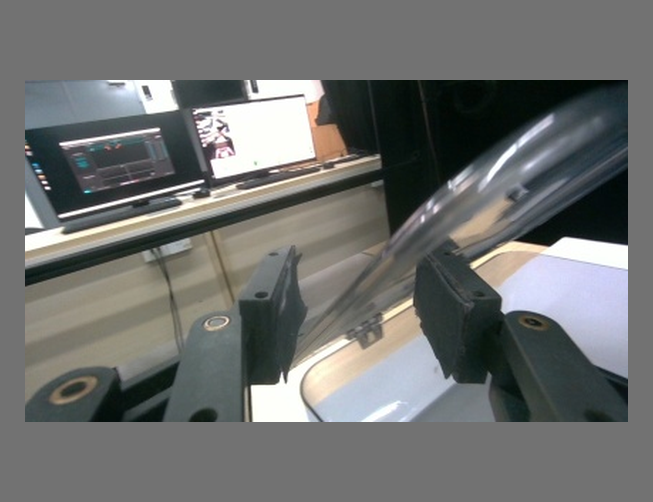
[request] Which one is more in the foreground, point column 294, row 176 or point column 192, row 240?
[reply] Point column 192, row 240 is closest.
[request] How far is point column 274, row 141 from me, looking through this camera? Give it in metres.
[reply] About 1.64m.
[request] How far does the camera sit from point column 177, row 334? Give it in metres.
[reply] The camera is 1.25m from point column 177, row 334.
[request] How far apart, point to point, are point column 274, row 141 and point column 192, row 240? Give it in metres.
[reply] Best guess: 0.73m.
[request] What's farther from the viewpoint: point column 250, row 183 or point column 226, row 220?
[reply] That's point column 250, row 183.
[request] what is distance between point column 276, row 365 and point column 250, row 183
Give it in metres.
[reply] The distance is about 1.54m.
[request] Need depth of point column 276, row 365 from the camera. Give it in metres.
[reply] Looks like 0.08m.
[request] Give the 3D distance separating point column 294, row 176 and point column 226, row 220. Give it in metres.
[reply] Close to 0.71m.
